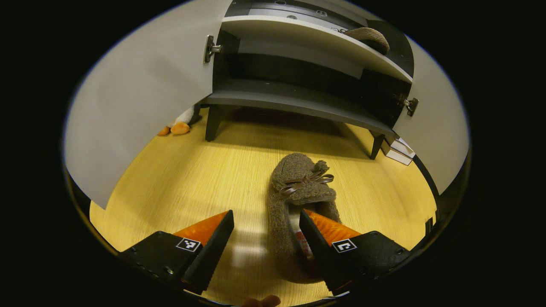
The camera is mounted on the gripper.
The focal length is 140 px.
**Question:** Taking the surface at (234, 241) as the closer one, how much farther is the surface at (212, 123)?
**Answer:** The depth gap between the surface at (234, 241) and the farther surface at (212, 123) is 0.116 meters.

**Question:** distance camera the floor @ (192, 179)
**Answer:** The depth of the floor @ (192, 179) is 0.209 meters.

**Question:** Please tell me whether the surface at (363, 117) or the surface at (216, 233) is farther from the camera.
**Answer:** In this photo, of the surface at (363, 117) and the surface at (216, 233), the more distant one is the surface at (363, 117).

**Question:** The surface at (258, 77) is how far from the camera?
**Answer:** From where the picture was taken, the surface at (258, 77) is about 0.409 meters away.

**Question:** Estimate the camera's range to the surface at (320, 59).
**Answer:** The distance between the lens and the surface at (320, 59) is 0.333 meters.

**Question:** What is the true 3D distance from the floor @ (192, 179) to the surface at (234, 241)?
**Answer:** distance from the floor @ (192, 179) to the surface at (234, 241) is roughly 0.139 meters

**Question:** How far do you reckon the surface at (212, 123) is from the surface at (363, 117)?
**Answer:** The Euclidean distance from the surface at (212, 123) to the surface at (363, 117) measures 0.342 meters.

